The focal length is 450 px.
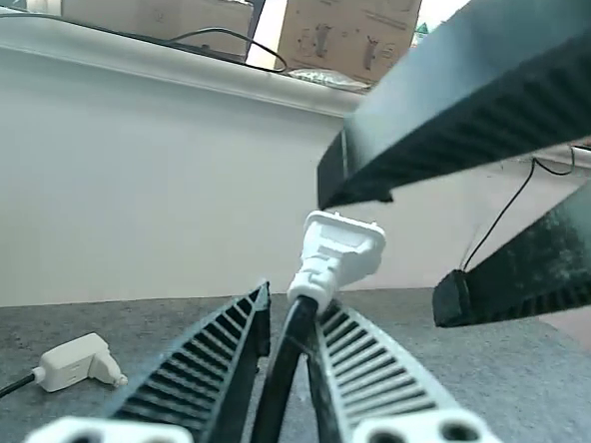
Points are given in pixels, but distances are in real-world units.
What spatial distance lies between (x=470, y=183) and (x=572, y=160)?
0.166 m

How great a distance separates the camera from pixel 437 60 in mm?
67

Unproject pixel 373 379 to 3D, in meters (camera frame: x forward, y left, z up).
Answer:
(0.087, -0.015, -0.031)

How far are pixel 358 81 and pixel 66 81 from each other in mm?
284

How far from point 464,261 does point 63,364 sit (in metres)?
0.587

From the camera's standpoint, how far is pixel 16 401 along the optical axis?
321 millimetres

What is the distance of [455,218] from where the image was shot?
0.681 meters

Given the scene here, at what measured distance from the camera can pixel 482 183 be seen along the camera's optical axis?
676 mm

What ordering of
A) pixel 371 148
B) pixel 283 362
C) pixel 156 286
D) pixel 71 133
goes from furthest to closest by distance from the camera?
pixel 156 286 > pixel 71 133 > pixel 283 362 > pixel 371 148

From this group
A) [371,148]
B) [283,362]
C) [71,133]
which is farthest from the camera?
[71,133]

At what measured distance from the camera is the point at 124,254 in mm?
481

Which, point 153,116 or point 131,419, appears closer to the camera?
point 131,419

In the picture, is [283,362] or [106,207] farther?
[106,207]

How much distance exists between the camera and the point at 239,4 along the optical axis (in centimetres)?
41.2

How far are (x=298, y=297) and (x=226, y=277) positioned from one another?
0.444 m

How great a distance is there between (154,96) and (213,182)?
0.355 ft

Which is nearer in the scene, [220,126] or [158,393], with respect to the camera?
[158,393]

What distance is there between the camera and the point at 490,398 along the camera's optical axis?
0.468 m

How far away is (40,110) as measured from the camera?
0.403m

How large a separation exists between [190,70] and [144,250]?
0.201 metres

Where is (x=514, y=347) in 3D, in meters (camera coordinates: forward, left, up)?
(0.605, -0.293, -0.169)

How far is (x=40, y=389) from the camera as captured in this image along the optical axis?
339 millimetres

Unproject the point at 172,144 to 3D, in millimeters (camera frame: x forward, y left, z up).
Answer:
(462, 126, 79)
